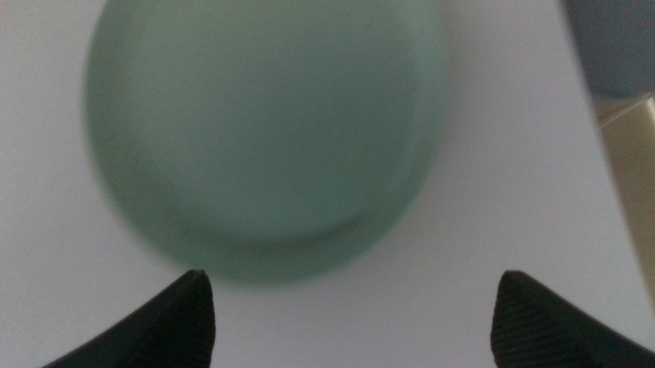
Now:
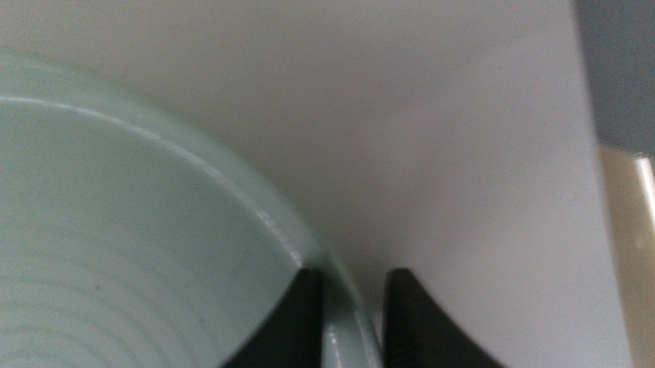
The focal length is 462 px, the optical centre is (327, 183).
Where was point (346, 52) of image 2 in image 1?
out of view
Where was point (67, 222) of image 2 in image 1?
[283, 32]
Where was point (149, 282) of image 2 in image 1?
[320, 61]
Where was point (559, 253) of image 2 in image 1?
[536, 48]
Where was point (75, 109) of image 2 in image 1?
out of view
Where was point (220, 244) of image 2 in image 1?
[355, 41]
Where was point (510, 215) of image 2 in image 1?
[506, 27]
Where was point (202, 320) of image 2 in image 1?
[345, 82]
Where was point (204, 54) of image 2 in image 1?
out of view
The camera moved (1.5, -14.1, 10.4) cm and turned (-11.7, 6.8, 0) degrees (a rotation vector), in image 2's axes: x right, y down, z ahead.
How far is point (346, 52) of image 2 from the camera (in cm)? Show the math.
In image 1: out of view, so can't triangulate
Estimated depth ≈ 11.5 cm
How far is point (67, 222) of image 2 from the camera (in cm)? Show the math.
In image 1: (283, 32)
Lens distortion: small
Corrected for the turn = (283, 32) rotated by (11.7, -6.8, 0) degrees = (220, -86)
Shift in y = -86 - 222 = -308 px
Pixels from centre = -86 - 183 = -269 px
Depth = (focal length × move down - pixels from centre × move ahead) / shift = (462 × (-14.1) - (-269) × 10.4) / (-308) = (-6514.2 - (-2797.6)) / (-308) = -3716.6 / (-308) = 12.1 cm
